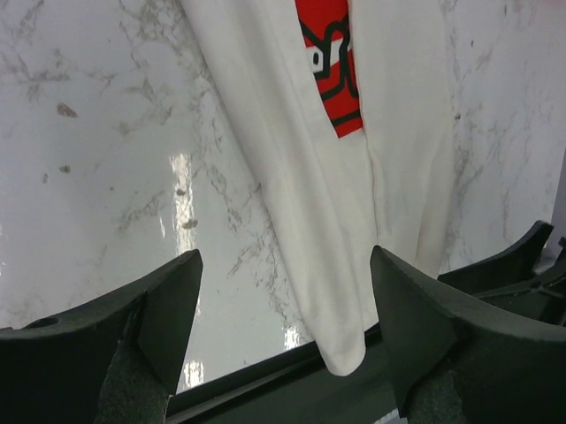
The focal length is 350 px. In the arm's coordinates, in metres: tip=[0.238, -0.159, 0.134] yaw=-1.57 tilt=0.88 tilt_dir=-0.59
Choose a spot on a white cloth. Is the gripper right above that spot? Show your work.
White cloth: pixel (340, 196)
Where the gripper would land: (190, 213)
Offset right in the picture: about 0.146 m
Offset up in the picture: about 0.000 m
Picture right, in the arm's axes = (cos(yaw), sin(yaw)) = (cos(-1.57), sin(-1.57)) = (0.001, -1.000)
Picture up, in the arm's axes = (-sin(yaw), cos(yaw)) = (1.000, 0.001)
Move = offset right * picture right + offset up * picture up = 0.146 * (0.001, -1.000) + 0.000 * (1.000, 0.001) = (0.000, -0.146) m
Target = tip + move = (0.238, -0.159) + (0.000, -0.146) = (0.238, -0.305) m
Distance to move = sqrt(0.000^2 + (-0.146)^2) = 0.146 m
Lined up (within 0.02 m)? 0.146 >= 0.02, so no
